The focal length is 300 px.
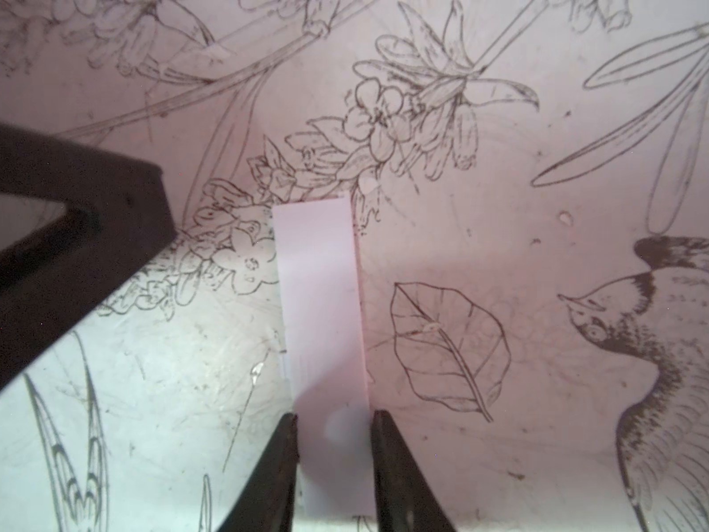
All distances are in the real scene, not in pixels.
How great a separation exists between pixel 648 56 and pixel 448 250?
7.6cm

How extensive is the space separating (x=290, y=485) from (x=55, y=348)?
90mm

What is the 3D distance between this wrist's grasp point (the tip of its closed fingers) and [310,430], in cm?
0.9

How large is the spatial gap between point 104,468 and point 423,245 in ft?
0.424

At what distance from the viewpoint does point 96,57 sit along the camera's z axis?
0.087m

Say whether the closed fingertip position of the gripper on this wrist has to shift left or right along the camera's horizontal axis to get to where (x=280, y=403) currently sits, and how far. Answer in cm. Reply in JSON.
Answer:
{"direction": "left", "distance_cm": 1.8}

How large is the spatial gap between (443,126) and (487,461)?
0.100m

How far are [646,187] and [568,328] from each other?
4.5 centimetres

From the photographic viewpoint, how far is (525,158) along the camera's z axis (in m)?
0.093

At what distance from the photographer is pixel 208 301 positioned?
9.4 cm

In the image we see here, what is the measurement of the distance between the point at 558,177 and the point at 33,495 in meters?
0.201

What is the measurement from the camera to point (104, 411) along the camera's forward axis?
0.097 meters

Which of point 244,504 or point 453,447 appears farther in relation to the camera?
point 453,447

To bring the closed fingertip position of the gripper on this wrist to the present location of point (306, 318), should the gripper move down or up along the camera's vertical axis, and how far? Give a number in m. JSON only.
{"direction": "up", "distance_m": 0.034}

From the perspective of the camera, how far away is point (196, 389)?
0.316ft

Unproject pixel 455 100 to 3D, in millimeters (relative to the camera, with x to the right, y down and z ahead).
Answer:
(30, -46, 90)

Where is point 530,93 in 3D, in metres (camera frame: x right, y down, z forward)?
(0.051, -0.047, 0.091)

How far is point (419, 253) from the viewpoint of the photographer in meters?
0.094

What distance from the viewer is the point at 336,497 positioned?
0.100 metres

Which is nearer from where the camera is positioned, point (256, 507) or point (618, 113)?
point (256, 507)

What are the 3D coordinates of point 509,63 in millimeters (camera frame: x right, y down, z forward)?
(45, -55, 90)

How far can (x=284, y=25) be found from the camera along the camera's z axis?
0.286ft

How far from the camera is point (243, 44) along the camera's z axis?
0.087 meters

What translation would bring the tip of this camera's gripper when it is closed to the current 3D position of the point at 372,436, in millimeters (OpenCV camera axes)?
(11, 0, -2)
